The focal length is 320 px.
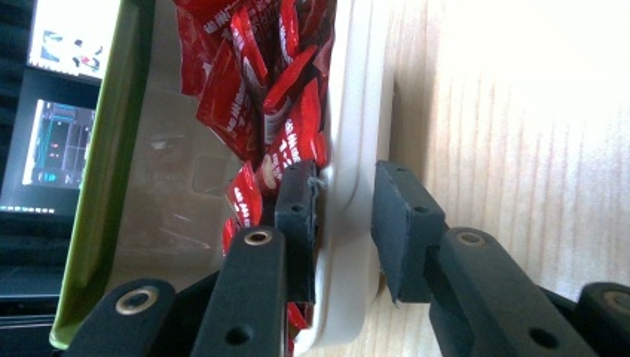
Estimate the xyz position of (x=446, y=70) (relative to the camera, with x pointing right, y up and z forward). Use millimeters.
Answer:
(59, 49, 145)

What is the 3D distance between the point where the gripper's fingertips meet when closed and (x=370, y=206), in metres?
0.017

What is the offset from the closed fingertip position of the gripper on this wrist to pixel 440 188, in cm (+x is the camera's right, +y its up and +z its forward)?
(4.5, 0.3, 2.6)

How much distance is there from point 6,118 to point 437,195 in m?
1.873

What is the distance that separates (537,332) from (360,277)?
0.053 metres

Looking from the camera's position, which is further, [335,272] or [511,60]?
[511,60]

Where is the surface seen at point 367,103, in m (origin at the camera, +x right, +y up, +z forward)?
(0.016, 0.024, 0.101)

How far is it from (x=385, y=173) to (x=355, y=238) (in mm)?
21

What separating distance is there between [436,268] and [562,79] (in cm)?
8.2

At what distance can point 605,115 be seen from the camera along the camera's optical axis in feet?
0.303

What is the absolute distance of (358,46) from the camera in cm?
10.0

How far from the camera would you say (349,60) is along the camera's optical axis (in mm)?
98

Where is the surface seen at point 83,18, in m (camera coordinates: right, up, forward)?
(-0.935, 0.647, 1.293)

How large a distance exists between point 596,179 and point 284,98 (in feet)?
0.317

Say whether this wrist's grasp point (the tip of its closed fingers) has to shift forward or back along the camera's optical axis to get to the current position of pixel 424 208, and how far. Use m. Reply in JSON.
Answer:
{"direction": "back", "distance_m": 0.041}

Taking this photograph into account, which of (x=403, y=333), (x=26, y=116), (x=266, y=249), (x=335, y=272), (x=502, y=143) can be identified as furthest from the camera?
(x=26, y=116)

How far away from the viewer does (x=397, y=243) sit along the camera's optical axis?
3.04 inches

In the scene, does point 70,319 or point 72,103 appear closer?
point 70,319

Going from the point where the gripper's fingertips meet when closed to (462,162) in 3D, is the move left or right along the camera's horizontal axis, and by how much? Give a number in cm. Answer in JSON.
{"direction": "right", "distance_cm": 5.1}

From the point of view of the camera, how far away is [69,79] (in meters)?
1.375

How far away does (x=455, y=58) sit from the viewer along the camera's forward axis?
0.142m

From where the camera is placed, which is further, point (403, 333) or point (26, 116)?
point (26, 116)

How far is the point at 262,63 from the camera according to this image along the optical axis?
115 millimetres

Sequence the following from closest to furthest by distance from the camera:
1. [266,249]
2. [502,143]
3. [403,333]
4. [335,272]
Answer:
[266,249] < [335,272] < [502,143] < [403,333]

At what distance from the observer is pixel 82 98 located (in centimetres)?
142.0

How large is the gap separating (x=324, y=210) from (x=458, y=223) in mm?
66

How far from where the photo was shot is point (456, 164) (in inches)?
5.27
